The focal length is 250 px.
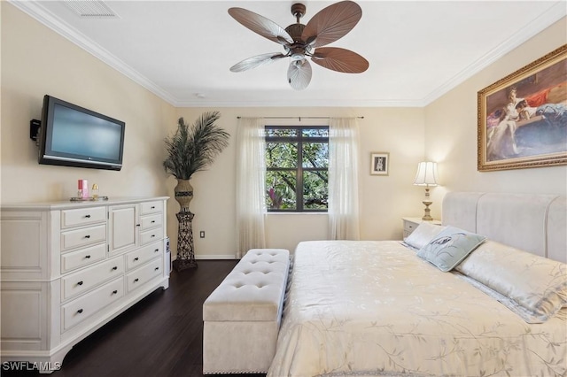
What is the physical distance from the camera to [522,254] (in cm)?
172

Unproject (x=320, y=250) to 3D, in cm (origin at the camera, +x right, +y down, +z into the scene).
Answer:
(38, 64, 257)

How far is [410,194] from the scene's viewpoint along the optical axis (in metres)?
4.20

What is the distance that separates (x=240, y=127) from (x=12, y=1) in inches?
106

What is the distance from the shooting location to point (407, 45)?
2.54 metres

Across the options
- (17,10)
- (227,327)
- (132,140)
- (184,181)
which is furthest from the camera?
(184,181)

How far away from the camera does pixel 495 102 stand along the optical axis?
8.46 ft

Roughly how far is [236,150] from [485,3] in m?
3.37

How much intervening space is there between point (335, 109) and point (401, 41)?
71.1 inches

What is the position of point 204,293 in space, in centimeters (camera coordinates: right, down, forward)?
(-94, 124, 297)

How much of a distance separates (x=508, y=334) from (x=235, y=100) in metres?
4.14

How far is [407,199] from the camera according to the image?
4.20 metres

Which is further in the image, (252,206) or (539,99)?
(252,206)

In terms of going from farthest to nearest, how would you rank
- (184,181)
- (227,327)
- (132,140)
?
(184,181) > (132,140) > (227,327)

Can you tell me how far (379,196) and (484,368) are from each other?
313 cm

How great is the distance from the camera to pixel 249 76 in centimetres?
329

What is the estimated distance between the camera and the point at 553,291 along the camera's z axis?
4.62ft

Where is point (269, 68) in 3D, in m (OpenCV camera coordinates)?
(-0.17, -1.45, 3.04)

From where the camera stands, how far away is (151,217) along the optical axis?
9.27 feet

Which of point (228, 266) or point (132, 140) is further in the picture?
point (228, 266)

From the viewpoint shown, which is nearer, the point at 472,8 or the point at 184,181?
the point at 472,8

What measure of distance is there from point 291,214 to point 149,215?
2.22 m

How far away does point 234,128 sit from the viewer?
4.25m
